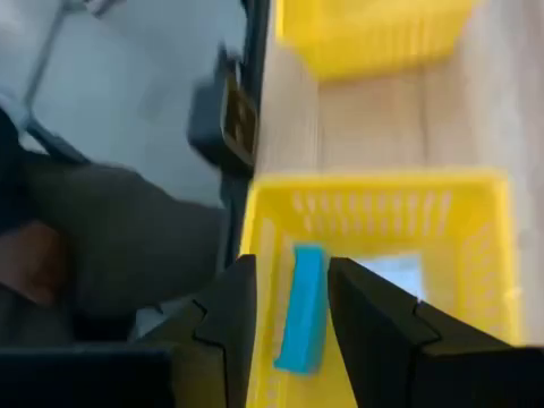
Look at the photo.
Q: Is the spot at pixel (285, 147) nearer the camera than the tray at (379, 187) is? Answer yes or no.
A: No.
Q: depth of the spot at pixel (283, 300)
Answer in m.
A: The spot at pixel (283, 300) sits about 0.207 m away.
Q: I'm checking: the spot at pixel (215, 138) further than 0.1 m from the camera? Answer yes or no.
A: Yes.
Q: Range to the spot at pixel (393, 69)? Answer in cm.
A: The spot at pixel (393, 69) sits about 25.2 cm away.
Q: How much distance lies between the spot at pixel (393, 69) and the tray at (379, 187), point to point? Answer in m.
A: 0.122 m
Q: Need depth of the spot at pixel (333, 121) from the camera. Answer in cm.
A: Depth: 25.2 cm.
